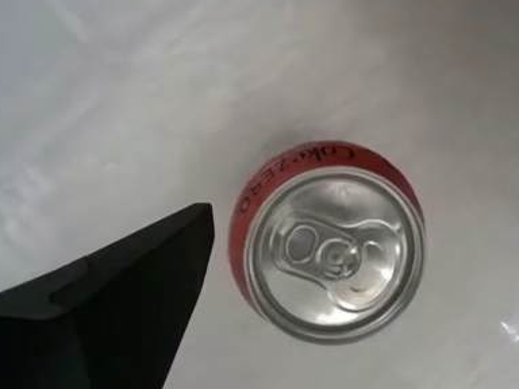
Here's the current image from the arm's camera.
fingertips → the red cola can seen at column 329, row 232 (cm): 2.0
